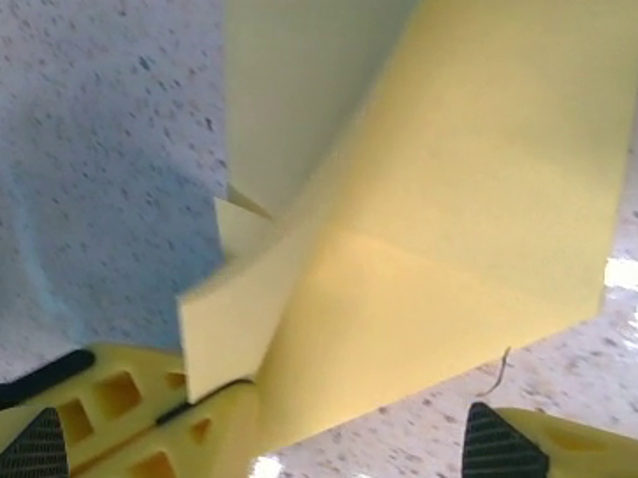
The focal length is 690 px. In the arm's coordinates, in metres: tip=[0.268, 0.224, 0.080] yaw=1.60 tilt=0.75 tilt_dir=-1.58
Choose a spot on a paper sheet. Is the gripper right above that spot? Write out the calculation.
Paper sheet: pixel (461, 248)
Where the gripper would land: (503, 243)
Gap right in the picture ~ -0.009 m
Gap up in the picture ~ -0.005 m
Picture right, in the arm's axes = (cos(yaw), sin(yaw)) = (cos(1.60), sin(1.60)) = (-0.029, 1.000)
Picture up, in the arm's axes = (-sin(yaw), cos(yaw)) = (-1.000, -0.029)
Move = gap right * picture right + gap up * picture up = -0.009 * (-0.029, 1.000) + (-0.005) * (-1.000, -0.029) = (0.005, -0.009) m
Target = tip + move = (0.268, 0.224) + (0.005, -0.009) = (0.273, 0.215) m
Distance to move = sqrt(0.005**2 + (-0.009)**2) = 0.010 m
Lined up (within 0.02 m)? 0.010 < 0.02, so yes
